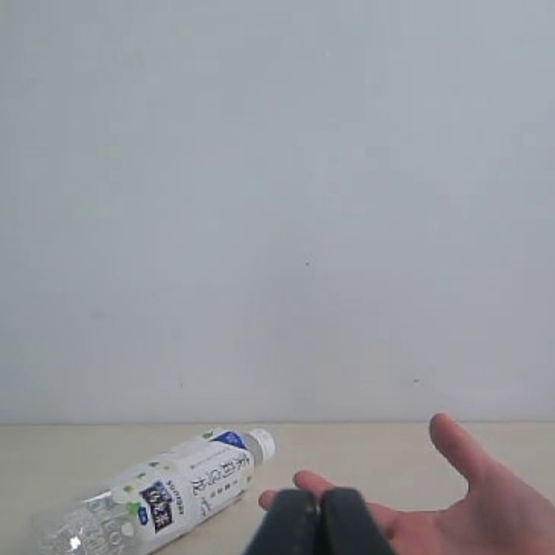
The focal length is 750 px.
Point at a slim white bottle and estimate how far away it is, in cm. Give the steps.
Pixel: (91, 539)
Endpoints: (131, 469), (168, 542)
Size in pixels = sqrt((168 - 131)^2 + (542 - 469)^2) = 82 px
Actual size: about 6.0 cm
Depth = focal length * actual size / size in pixels = 750 * 6.0 / 82 = 54.9 cm
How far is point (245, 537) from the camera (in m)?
0.573
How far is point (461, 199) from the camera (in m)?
0.642
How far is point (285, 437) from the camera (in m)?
0.735
